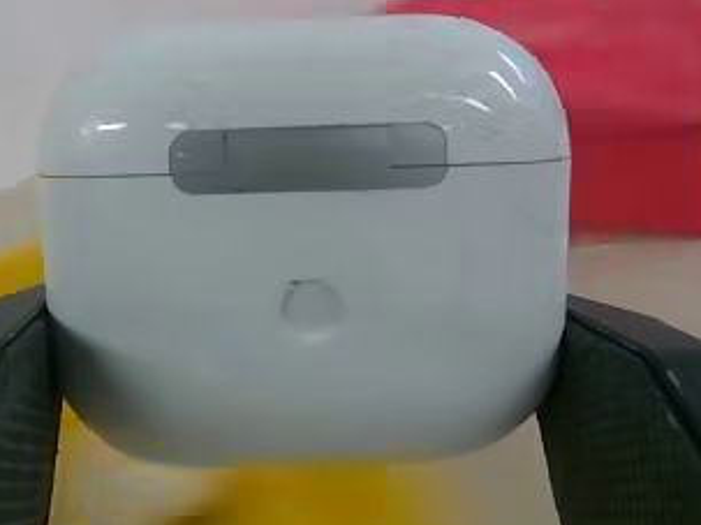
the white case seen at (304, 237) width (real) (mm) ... 51
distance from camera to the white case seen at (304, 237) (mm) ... 87
